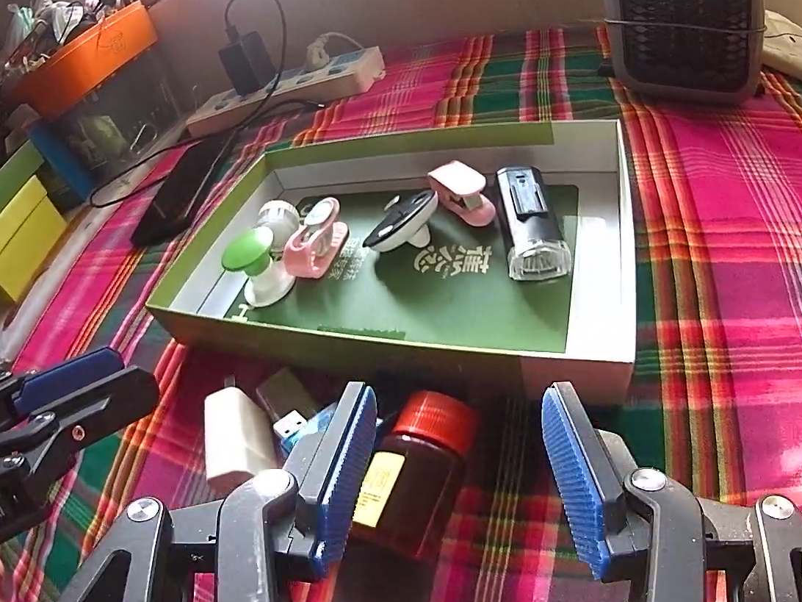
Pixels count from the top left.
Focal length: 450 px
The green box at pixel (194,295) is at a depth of 24.3 centimetres.
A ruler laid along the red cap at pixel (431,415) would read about 2.6 centimetres.
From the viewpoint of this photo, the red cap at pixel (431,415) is 14.6 centimetres away.
